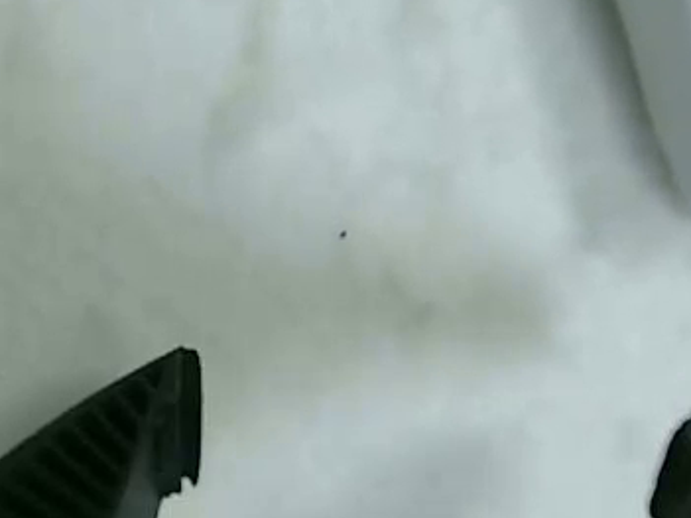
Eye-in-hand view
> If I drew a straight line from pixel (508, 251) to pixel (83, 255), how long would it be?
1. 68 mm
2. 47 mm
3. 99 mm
1
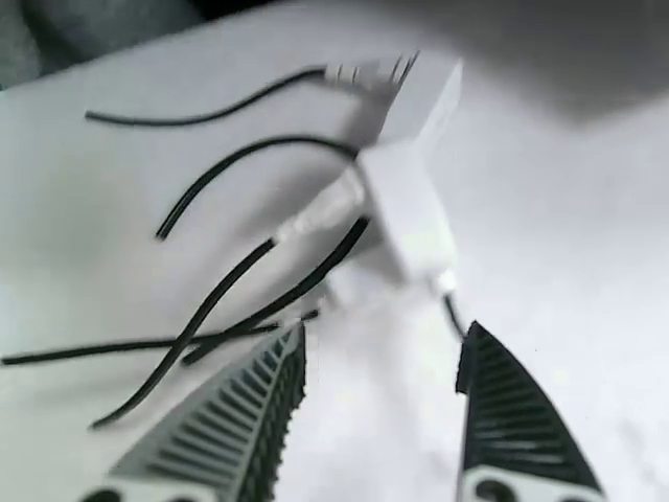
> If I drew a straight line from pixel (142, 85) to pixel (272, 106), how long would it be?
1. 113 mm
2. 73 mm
2
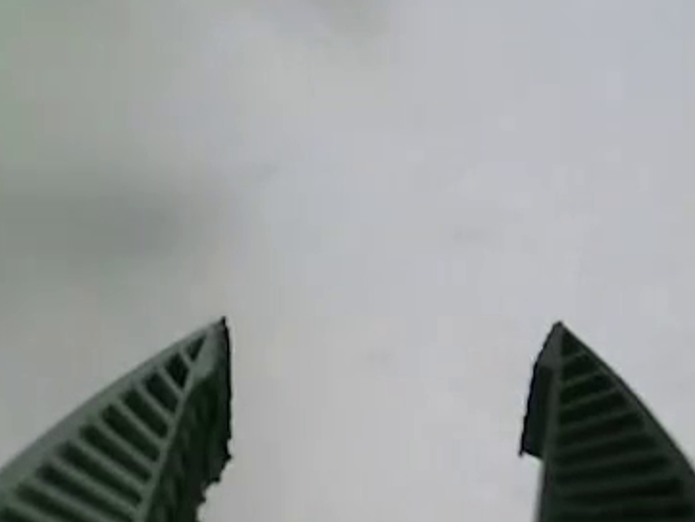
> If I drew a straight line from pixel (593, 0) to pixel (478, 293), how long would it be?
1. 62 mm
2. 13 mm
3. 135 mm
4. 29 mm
1
